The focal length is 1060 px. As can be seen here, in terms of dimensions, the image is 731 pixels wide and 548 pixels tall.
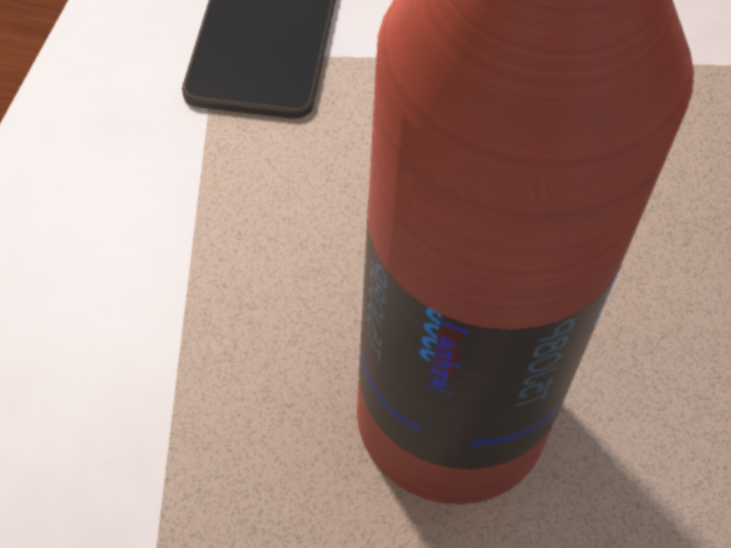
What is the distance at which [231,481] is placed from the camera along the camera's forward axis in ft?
1.54

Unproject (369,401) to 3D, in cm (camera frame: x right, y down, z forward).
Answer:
(0.2, 5.3, 43.7)

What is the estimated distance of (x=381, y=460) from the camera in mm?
465

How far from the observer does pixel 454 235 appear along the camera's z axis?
0.30 metres

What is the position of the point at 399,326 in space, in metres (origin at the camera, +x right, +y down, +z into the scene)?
(0.012, 0.018, 0.362)

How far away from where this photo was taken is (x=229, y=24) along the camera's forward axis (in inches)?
23.98

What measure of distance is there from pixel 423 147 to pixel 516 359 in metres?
0.10

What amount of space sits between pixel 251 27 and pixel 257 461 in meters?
0.26

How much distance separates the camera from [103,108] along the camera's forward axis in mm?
583

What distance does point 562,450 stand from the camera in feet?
1.58

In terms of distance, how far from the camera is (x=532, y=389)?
0.38m

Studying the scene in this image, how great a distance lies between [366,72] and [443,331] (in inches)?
11.47

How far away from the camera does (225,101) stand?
0.58 m

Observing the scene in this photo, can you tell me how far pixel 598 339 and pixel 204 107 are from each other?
247mm
